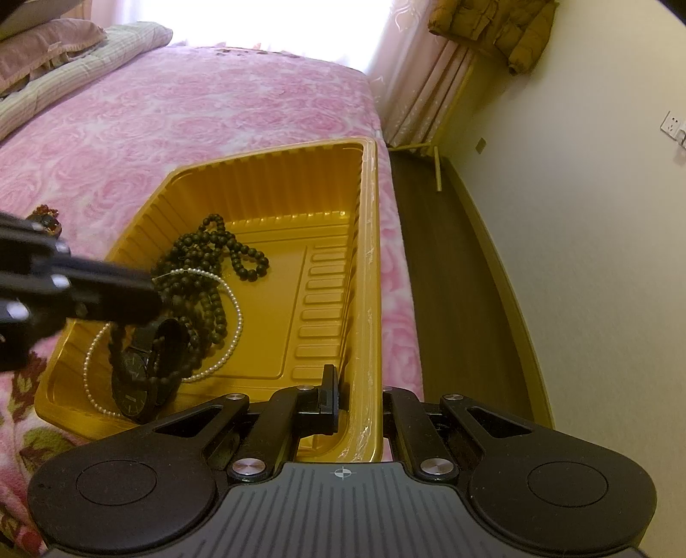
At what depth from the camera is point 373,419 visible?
9.5 centimetres

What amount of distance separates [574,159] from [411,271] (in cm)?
83.2

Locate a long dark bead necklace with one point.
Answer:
(206, 266)

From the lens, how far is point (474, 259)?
4.676ft

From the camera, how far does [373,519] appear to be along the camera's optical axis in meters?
0.041

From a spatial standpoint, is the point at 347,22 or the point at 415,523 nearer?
the point at 415,523

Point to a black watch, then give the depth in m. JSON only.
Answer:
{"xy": [133, 386], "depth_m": 0.160}

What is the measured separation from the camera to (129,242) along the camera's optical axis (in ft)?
0.703

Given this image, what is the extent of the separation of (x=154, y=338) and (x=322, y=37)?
1824 mm

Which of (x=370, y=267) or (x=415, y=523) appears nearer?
(x=415, y=523)

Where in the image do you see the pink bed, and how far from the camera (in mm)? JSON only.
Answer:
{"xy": [215, 111], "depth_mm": 518}

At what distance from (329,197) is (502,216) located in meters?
1.368

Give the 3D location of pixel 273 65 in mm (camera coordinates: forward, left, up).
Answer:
(825, 229, 750)

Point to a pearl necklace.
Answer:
(239, 321)

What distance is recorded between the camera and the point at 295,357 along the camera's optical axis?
19.6 cm

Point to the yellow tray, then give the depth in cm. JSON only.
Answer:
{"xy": [369, 274], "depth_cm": 13.7}

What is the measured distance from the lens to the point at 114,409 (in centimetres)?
15.9

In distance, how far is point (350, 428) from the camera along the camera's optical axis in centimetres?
9.5

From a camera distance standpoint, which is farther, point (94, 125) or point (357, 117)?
point (357, 117)

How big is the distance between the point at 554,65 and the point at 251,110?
141.3 cm

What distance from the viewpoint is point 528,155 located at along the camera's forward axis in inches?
46.94

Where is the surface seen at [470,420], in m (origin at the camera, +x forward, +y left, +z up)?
(0.071, -0.031, -0.031)
